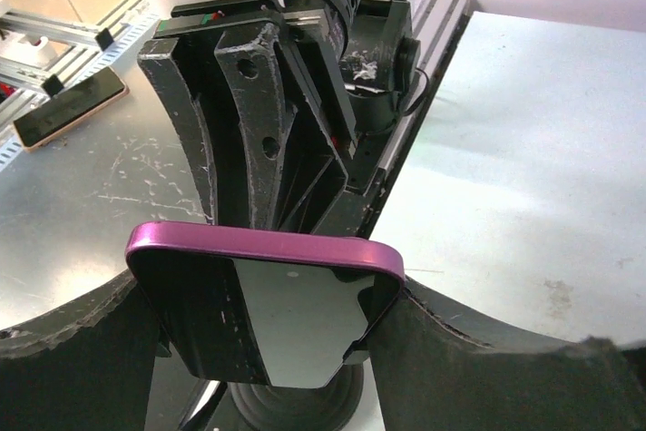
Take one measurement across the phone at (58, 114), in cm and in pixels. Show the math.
Physical size ~ 16.3 cm
Edges: (19, 138), (120, 78)
Size in pixels = sqrt((120 - 19)**2 + (138 - 78)**2) = 117 px
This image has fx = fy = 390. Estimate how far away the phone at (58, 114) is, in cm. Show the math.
Distance from the camera = focal length * physical size / size in pixels = 390 * 16.3 / 117 = 54.3 cm
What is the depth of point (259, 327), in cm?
11.5
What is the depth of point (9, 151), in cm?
54.1
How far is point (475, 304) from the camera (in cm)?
33.5
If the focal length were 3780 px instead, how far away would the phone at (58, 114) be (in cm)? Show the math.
Distance from the camera = focal length * physical size / size in pixels = 3780 * 16.3 / 117 = 526.6 cm
